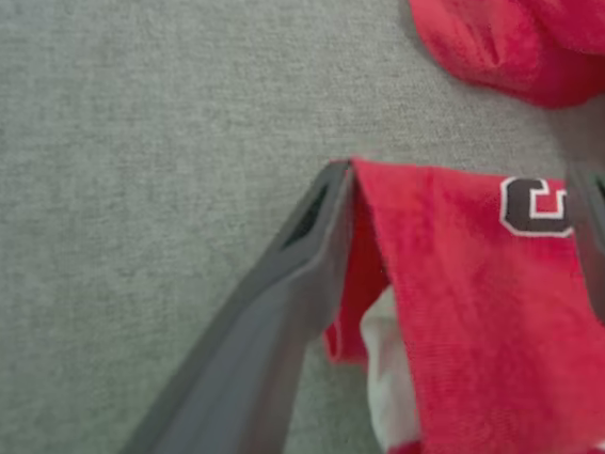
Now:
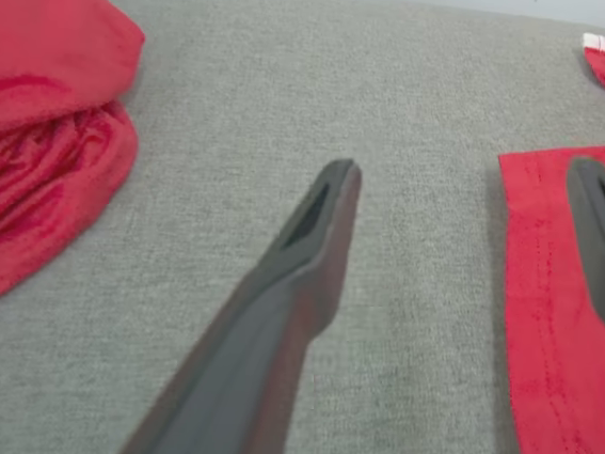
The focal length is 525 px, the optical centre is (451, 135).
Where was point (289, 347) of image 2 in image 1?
on the gripper
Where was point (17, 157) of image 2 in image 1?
out of view
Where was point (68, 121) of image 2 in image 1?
out of view
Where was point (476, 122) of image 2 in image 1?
[88, 212]
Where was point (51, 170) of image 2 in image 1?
out of view
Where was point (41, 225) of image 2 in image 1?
out of view
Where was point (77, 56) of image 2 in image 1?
out of view
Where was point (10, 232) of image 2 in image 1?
out of view
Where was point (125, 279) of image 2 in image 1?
out of view
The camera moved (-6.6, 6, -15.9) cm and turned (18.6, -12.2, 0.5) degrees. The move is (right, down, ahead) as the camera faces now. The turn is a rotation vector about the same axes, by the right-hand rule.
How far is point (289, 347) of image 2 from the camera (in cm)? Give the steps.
Same point in image 1: it moves with the camera, so can't triangulate
Depth by eye ≈ 7.3 cm
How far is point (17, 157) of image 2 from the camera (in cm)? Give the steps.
Same point in image 1: out of view, so can't triangulate
Depth by eye ≈ 16.8 cm
